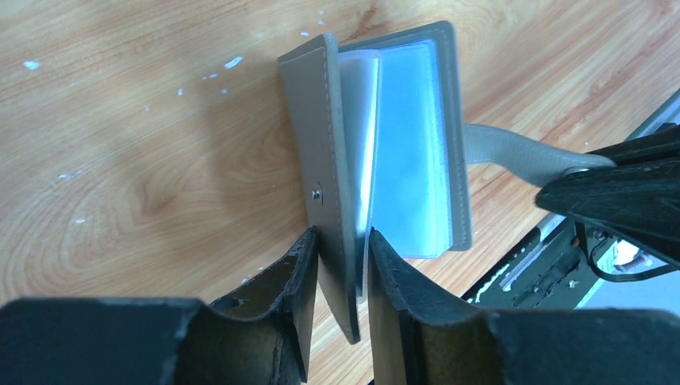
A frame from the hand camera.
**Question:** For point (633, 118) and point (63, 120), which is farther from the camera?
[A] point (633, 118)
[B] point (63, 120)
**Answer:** A

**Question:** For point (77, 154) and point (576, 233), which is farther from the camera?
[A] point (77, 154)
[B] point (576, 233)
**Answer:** B

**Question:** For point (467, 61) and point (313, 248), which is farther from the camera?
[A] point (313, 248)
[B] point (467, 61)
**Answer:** B

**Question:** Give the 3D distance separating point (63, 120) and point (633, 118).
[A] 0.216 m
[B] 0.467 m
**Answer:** B

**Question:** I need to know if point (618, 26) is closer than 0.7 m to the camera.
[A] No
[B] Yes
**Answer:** B

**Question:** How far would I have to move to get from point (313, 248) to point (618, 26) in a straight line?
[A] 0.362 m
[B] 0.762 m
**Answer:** A

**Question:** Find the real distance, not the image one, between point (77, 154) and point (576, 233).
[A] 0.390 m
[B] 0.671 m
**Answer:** A

